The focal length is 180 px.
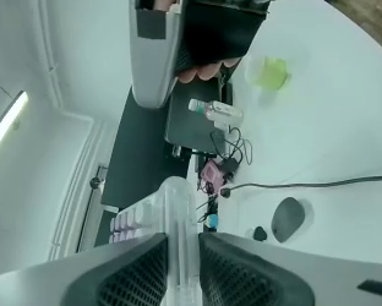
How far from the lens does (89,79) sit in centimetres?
287.8

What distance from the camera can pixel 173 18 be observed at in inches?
3.78

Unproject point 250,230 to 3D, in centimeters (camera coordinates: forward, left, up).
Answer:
(50.1, -17.1, -22.3)

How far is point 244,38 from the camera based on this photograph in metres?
0.14

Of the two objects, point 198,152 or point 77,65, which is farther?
point 77,65

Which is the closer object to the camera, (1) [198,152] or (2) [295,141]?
(2) [295,141]

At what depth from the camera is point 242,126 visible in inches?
26.31

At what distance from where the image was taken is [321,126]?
353mm

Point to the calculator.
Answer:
(178, 241)

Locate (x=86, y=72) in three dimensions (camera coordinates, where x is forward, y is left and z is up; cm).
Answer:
(276.7, 182.2, 139.9)

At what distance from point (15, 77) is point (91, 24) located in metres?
1.58

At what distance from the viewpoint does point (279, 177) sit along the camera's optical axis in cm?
44.6

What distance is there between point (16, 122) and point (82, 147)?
4.093ft

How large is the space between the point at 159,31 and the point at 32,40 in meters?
3.65

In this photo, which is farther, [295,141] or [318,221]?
[295,141]

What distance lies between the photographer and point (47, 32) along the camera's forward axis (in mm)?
1994

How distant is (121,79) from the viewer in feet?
9.49

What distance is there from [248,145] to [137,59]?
55.4 centimetres
